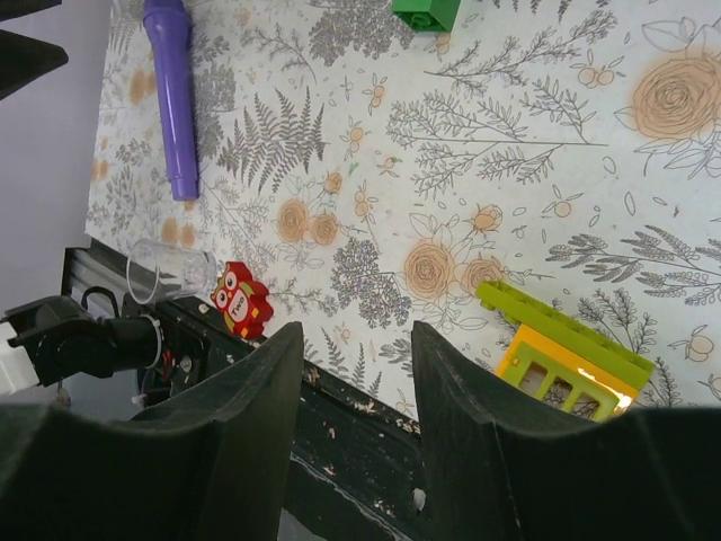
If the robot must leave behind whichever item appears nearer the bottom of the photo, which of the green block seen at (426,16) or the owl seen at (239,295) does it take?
the green block
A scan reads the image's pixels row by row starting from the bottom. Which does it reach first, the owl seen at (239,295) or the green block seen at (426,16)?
the owl
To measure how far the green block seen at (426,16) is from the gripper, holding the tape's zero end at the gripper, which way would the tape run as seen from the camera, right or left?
right
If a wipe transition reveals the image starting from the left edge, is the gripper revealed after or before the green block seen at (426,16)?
before
